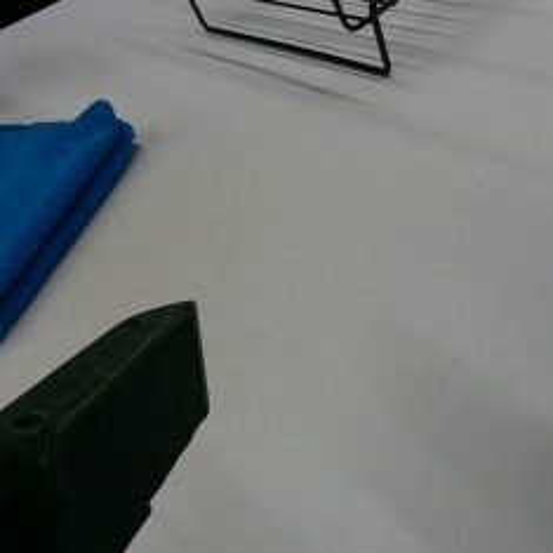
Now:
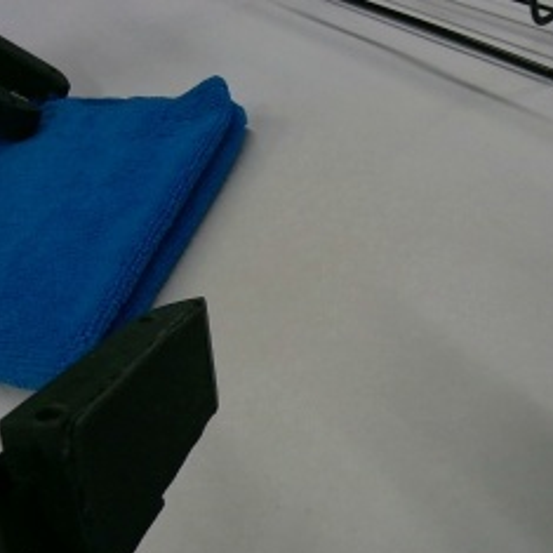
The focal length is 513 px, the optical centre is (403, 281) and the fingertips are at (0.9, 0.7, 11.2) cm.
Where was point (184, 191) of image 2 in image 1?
[72, 191]
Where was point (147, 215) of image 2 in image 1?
[36, 209]
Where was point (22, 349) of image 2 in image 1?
out of view
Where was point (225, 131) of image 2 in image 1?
[112, 143]
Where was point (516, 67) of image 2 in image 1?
[352, 69]
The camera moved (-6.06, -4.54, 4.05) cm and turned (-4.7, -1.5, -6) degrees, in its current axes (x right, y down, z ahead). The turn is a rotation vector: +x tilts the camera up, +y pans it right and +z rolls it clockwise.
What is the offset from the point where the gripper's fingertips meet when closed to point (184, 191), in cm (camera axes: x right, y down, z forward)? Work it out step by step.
Same point in image 1: (72, 191)
Lens distortion: small
With the camera's turn undone = (72, 191) rotated by (4.7, 1.5, 6) degrees = (98, 115)
Disparity in x = 98 − 184 = -86 px
Pixels from centre = 98 − 403 = -305 px
Depth = (focal length × move right − pixels from centre × move ahead) / disparity = (513 × (-6.06) − (-305) × 4.05) / (-86) = (-3108.78 − (-1235.25)) / (-86) = -1873.53 / (-86) = 21.8 cm
Right of the camera = (x − centre x) × depth / focal length = (184 − 403) × 21.8 / 513 = -9.3 cm
Down from the camera = (y − centre y) × depth / focal length = (191 − 281) × 21.8 / 513 = -3.8 cm
From the fingertips = (right, down, depth) − fingertips = (-9.3, -3.8, 21.8) − (0.9, 0.7, 11.2) = (-10.2, -4.5, 10.6) cm
Between the fingers? no
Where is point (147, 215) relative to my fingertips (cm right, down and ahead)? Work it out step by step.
Same point in image 1: (36, 209)
Lens distortion: small
With the camera's turn undone = (36, 209) rotated by (4.7, 1.5, 6) degrees = (61, 130)
Disparity in x = 61 − 147 = -86 px
Pixels from centre = 61 − 403 = -342 px
Depth = (focal length × move right − pixels from centre × move ahead) / disparity = (513 × (-6.06) − (-342) × 4.05) / (-86) = (-3108.78 − (-1385.1)) / (-86) = -1723.68 / (-86) = 20.0 cm
Right of the camera = (x − centre x) × depth / focal length = (147 − 403) × 20.0 / 513 = -10.0 cm
Down from the camera = (y − centre y) × depth / focal length = (215 − 281) × 20.0 / 513 = -2.6 cm
From the fingertips = (right, down, depth) − fingertips = (-10.0, -2.6, 20.0) − (0.9, 0.7, 11.2) = (-10.9, -3.3, 8.8) cm
Between the fingers? no
